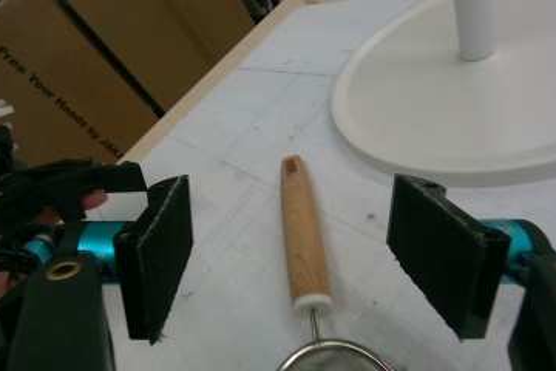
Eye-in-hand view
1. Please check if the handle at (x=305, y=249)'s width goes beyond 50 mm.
no
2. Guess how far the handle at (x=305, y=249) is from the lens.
189 mm
